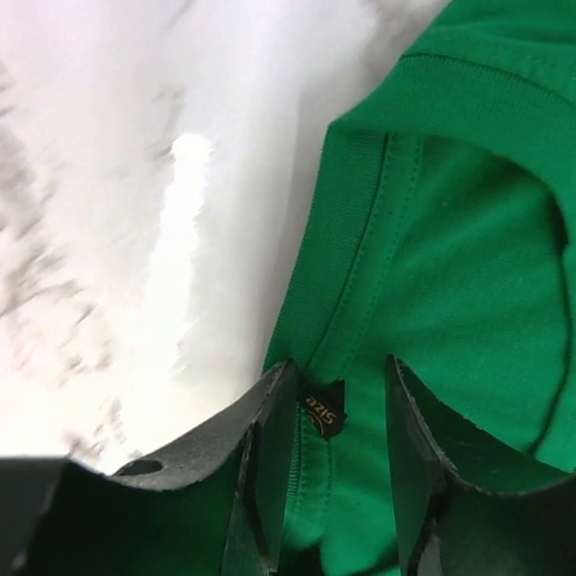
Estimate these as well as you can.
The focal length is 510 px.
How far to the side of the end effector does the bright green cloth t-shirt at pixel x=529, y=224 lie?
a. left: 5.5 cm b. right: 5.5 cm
b
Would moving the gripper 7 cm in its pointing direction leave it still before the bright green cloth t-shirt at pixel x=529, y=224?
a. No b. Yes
a
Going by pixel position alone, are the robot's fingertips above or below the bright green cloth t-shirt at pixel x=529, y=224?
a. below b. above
a
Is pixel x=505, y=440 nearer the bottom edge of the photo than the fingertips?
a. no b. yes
b
